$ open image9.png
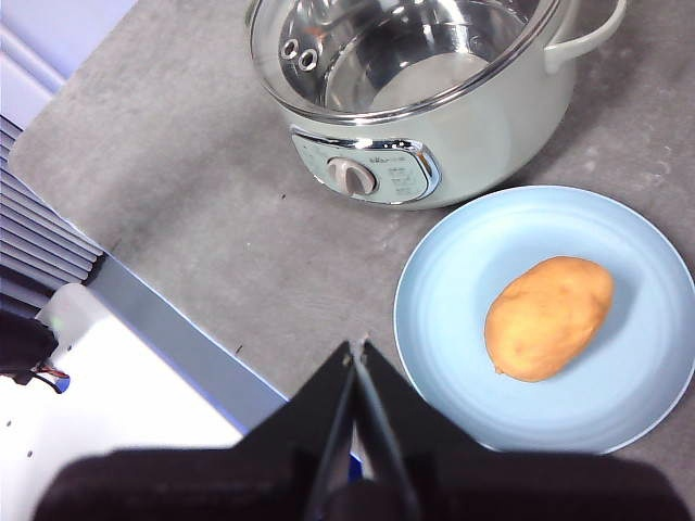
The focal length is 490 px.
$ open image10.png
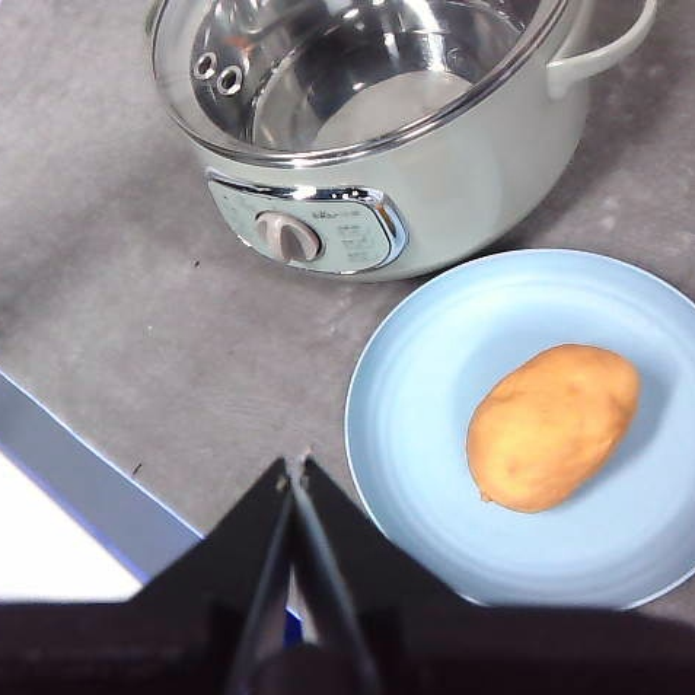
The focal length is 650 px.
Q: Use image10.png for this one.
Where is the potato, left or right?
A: Right
